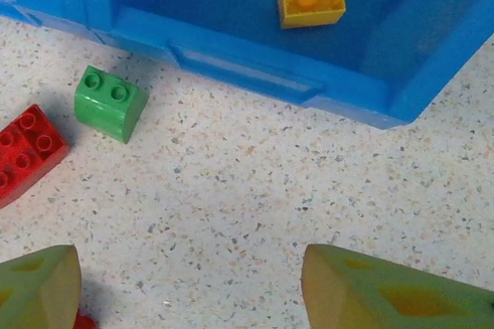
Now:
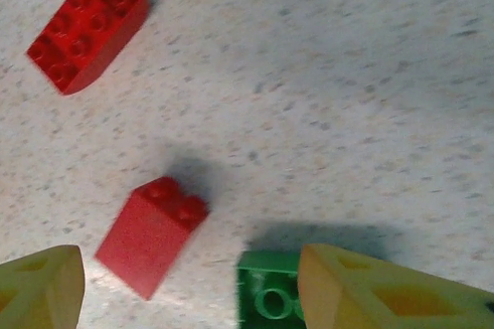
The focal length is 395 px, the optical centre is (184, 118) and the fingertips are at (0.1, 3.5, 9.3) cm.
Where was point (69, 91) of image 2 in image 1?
out of view
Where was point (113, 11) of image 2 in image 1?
[38, 152]
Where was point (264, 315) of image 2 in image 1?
out of view
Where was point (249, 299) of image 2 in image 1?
out of view
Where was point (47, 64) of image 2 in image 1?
out of view
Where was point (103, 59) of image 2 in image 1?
[23, 188]
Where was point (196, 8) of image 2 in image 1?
[109, 154]
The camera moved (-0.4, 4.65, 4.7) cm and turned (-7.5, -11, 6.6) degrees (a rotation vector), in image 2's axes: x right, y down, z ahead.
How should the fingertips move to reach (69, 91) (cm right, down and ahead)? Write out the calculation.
Same point in image 1: out of view, so can't triangulate
Estimated depth ≈ 19.7 cm
Right of the camera = (x - centre x) × depth / focal length = (69 - 184) × 19.7 / 395 = -5.7 cm
Down from the camera = (y - centre y) × depth / focal length = (91 - 118) × 19.7 / 395 = -1.3 cm
From the fingertips = (right, down, depth) - fingertips = (-5.7, -1.3, 19.7) - (0.1, 3.5, 9.3) = (-5.8, -4.8, 10.4) cm
Between the fingers? no
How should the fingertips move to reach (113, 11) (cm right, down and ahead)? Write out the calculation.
Same point in image 1: (38, 152)
Lens distortion: small
Corrected for the turn = (38, 152) rotated by (7.5, 11, -6.6) degrees = (121, 111)
Disparity in y = 111 - 11 = 100 px
Pixels from centre = 111 - 118 = -7 px
Depth = (focal length × move down - pixels from centre × move ahead) / disparity = (395 × 4.65 - (-7) × 4.7) / 100 = (1836.75 - (-32.9)) / 100 = 1869.65 / 100 = 18.7 cm
Right of the camera = (x - centre x) × depth / focal length = (113 - 184) × 18.7 / 395 = -3.4 cm
Down from the camera = (y - centre y) × depth / focal length = (11 - 118) × 18.7 / 395 = -5.1 cm
From the fingertips = (right, down, depth) - fingertips = (-3.4, -5.1, 18.7) - (0.1, 3.5, 9.3) = (-3.5, -8.6, 9.4) cm
Between the fingers? no
